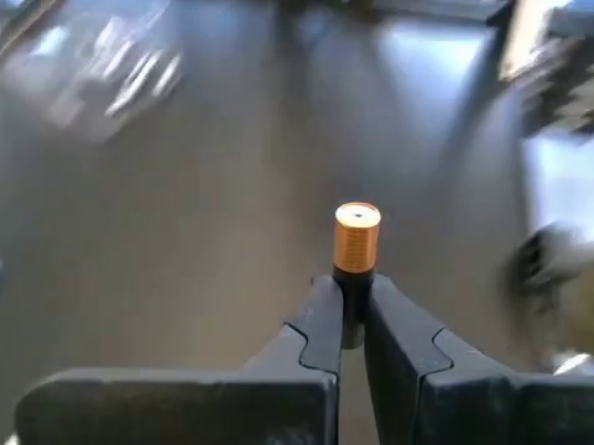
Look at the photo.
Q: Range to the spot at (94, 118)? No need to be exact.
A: 51 centimeters.
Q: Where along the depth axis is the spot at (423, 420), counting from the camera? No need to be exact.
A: 5 centimeters.
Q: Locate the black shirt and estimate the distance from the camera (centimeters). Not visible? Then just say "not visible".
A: not visible
